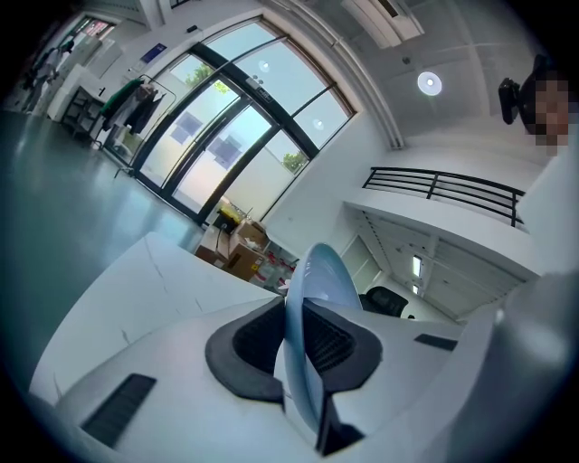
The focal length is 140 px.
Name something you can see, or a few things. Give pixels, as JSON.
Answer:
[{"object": "plate", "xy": [317, 277]}]

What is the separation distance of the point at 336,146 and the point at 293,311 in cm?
326.0

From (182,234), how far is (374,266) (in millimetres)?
5806

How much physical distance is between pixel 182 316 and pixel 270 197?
8.608 feet

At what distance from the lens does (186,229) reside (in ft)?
5.982

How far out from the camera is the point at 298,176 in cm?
263.4

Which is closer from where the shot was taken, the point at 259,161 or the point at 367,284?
the point at 259,161

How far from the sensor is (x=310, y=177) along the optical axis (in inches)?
101.24

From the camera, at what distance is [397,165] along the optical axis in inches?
103.12

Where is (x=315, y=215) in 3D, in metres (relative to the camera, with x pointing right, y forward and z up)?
(0.547, 2.872, 0.316)

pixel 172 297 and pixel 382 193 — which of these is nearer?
pixel 172 297

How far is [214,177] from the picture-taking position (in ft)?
7.011

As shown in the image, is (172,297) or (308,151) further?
(308,151)

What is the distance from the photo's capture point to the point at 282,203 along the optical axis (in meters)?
2.519

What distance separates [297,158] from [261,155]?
0.742 meters

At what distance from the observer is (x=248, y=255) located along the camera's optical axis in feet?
5.867

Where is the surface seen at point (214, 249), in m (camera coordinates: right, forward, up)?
(-0.900, 1.518, -0.226)

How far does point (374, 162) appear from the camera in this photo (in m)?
3.060
